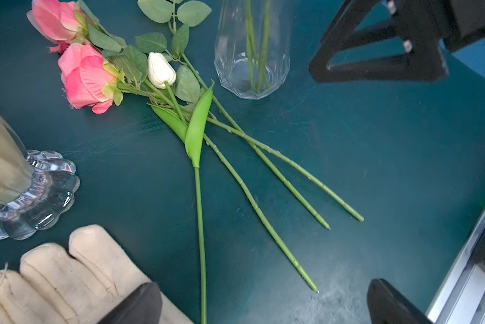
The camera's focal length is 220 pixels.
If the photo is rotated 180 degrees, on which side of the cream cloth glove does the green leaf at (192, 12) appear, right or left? left
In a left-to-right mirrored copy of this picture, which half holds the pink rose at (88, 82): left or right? right
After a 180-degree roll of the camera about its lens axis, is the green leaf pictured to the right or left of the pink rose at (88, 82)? left
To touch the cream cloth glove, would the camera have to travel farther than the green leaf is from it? no
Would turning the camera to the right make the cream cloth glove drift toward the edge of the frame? yes
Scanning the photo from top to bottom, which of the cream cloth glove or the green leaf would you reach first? the green leaf
